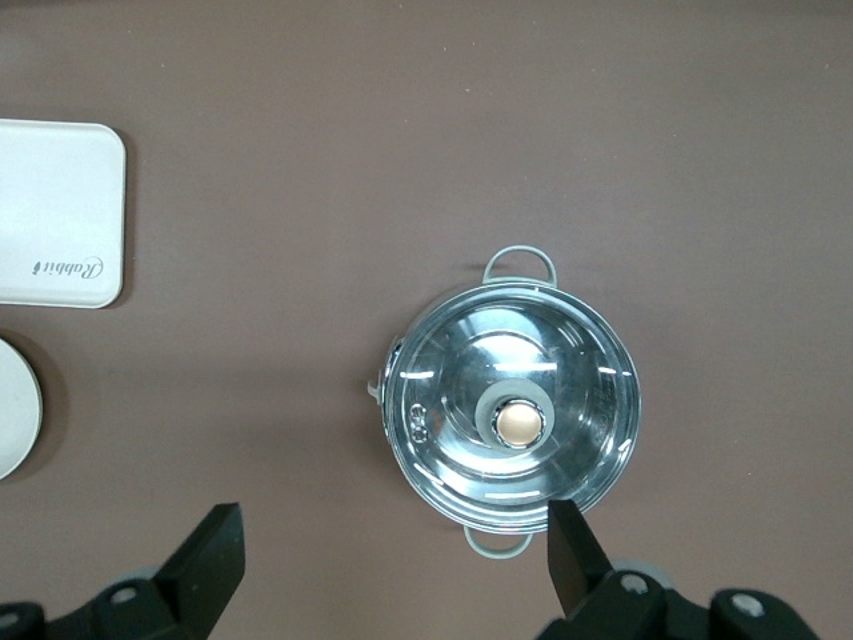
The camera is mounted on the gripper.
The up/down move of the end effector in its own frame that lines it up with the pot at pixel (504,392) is 3.6 centimeters down.
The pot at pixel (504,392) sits 29.9 centimeters from the gripper's fingertips.
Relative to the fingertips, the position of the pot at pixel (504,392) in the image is higher.
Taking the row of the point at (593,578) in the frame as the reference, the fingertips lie above it.
